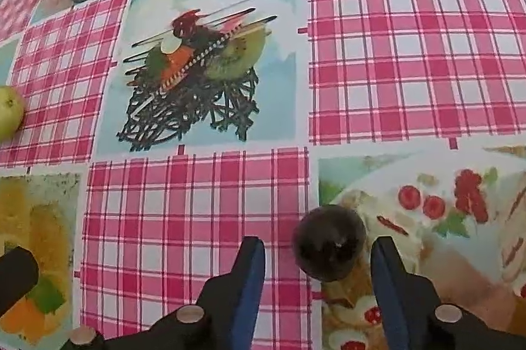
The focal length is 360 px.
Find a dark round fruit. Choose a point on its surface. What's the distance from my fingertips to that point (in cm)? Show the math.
Where the fingertips would meet: pixel (317, 252), depth ≈ 12.9 cm
Dark round fruit: pixel (329, 243), depth ≈ 11.6 cm
Ahead = object depth - fingertip depth = 11.6 - 12.9 = -1.3 cm
Right of the fingertips ≈ 0.4 cm
Down from the fingertips ≈ -0.7 cm
Total distance = √(ahead² + right² + down²) = √((-1.3)² + 0.4² + (-0.7)²) = 1.5 cm
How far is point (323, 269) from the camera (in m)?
0.12
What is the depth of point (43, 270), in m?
0.15
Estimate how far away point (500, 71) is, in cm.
15.1
